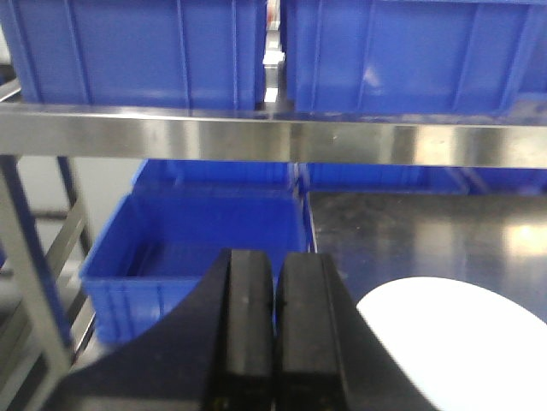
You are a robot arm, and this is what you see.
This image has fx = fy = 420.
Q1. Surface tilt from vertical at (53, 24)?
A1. 1°

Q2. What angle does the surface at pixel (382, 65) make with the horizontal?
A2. 88°

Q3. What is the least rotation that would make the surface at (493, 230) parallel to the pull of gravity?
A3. 90°

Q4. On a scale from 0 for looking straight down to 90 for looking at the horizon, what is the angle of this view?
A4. 58°

